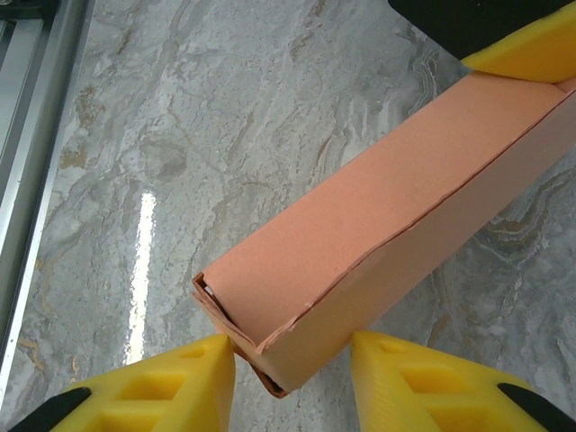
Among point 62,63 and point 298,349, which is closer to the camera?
point 298,349

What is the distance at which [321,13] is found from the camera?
0.293 m

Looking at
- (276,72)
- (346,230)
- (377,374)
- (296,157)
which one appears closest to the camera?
(377,374)

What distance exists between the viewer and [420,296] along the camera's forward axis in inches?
7.95

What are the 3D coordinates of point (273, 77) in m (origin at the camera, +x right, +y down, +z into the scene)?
(-0.012, -0.105, 0.266)

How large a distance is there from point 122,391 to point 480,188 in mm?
107

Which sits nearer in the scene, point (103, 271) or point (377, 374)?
point (377, 374)

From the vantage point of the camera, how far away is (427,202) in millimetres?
98

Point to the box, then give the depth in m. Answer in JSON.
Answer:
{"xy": [378, 216], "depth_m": 0.098}

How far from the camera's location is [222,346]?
0.083 meters

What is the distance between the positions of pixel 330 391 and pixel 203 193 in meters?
0.139

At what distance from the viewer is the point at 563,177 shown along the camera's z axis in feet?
0.763

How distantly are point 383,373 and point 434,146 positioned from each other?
0.241ft

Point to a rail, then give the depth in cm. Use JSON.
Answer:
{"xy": [27, 135], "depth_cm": 24.2}

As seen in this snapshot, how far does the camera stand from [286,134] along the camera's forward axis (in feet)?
0.805

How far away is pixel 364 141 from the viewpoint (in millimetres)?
243

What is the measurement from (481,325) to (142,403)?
0.631 ft

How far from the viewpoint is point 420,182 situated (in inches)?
4.06

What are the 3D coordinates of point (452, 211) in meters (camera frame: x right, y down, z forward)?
(0.048, -0.002, 0.102)
